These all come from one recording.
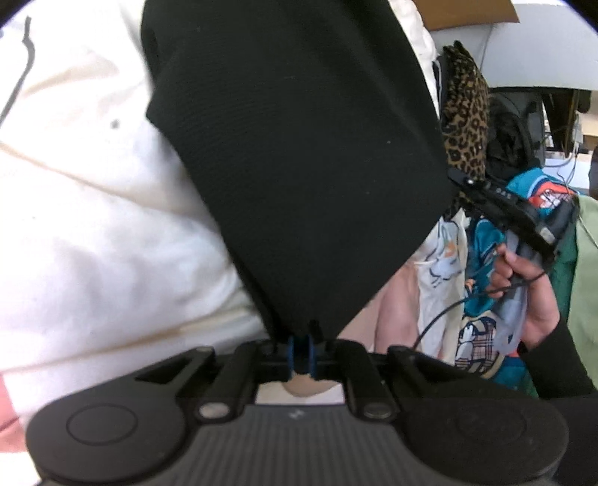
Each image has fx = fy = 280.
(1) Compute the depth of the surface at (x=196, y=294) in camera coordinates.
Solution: Roughly 12.7 cm
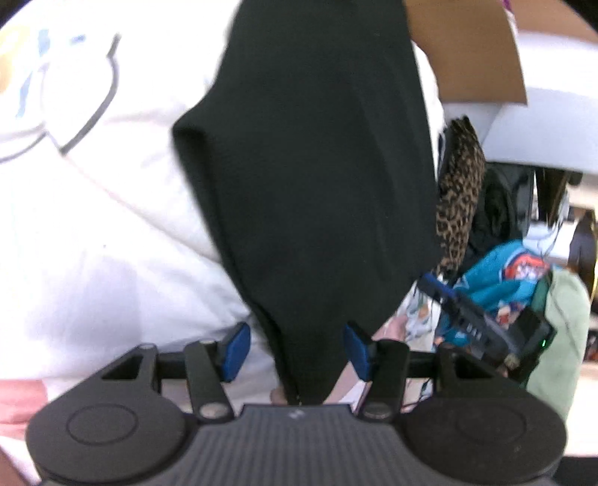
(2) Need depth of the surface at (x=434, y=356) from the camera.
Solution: Roughly 8.7 cm
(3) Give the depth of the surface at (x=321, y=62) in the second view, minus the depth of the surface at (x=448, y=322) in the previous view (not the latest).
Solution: -20.6 cm
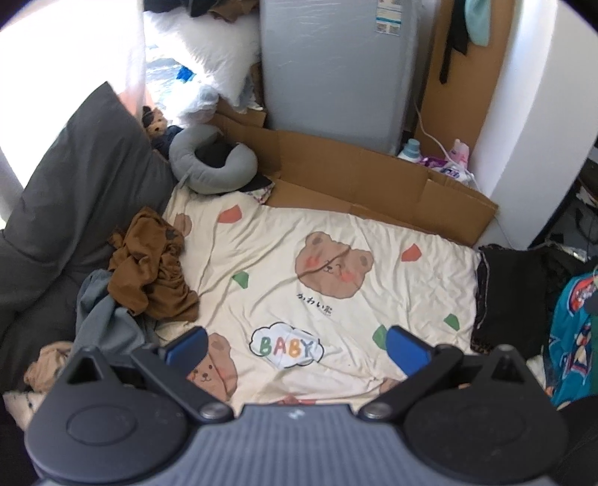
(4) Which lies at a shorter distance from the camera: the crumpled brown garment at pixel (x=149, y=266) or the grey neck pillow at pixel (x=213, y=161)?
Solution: The crumpled brown garment
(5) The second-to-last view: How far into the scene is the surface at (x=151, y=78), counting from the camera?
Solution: Roughly 10.9 cm
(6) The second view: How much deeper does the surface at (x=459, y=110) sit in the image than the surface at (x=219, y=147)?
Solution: Roughly 34.1 cm
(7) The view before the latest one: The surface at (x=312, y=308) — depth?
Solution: Roughly 20.6 cm
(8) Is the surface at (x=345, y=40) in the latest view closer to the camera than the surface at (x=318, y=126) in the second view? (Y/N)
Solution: N
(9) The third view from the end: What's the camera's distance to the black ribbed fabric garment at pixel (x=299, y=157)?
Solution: Roughly 14.6 cm
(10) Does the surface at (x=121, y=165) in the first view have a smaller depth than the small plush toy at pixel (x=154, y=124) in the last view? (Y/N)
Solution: Y
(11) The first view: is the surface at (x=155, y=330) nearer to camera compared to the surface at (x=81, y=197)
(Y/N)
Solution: N
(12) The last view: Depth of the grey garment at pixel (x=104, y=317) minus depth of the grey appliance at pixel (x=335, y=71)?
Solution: Roughly -14.9 cm
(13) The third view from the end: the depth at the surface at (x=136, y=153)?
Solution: Roughly 10.2 cm
